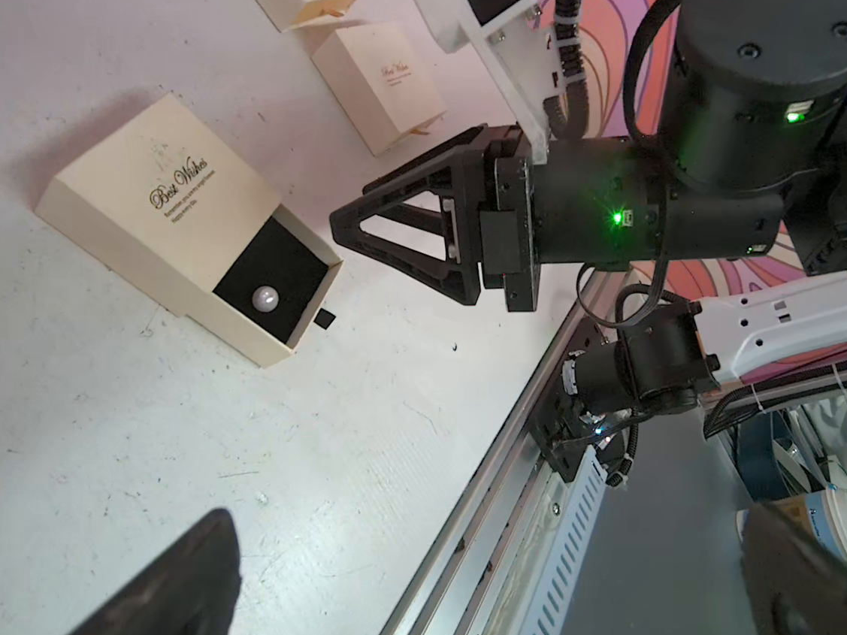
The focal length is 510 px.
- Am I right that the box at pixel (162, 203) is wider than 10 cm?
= no
